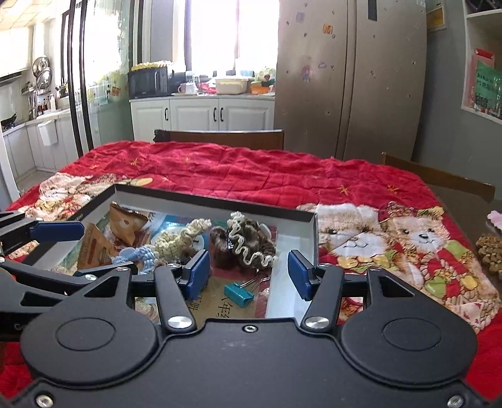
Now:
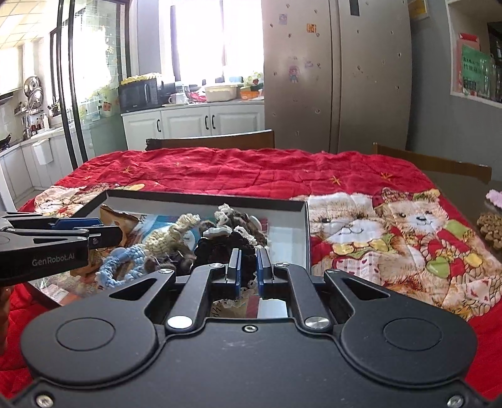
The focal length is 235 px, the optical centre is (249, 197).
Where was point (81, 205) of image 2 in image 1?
[87, 195]
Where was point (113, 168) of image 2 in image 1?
[120, 159]
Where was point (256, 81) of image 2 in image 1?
[268, 76]
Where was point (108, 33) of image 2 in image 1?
[121, 18]
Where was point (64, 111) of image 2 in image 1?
[72, 94]
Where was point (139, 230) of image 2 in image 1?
[148, 228]
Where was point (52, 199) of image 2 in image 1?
[57, 186]
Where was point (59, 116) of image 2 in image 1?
[66, 98]
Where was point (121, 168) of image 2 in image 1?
[129, 159]
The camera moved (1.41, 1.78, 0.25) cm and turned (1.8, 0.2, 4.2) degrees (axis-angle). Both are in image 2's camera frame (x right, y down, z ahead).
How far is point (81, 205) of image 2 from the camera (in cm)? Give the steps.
In image 1: (87, 195)
Lens distortion: too large to triangulate
Depth ~ 38.4 cm
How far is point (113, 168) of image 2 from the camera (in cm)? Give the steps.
In image 1: (120, 159)
Lens distortion: too large to triangulate
Depth ~ 52.9 cm
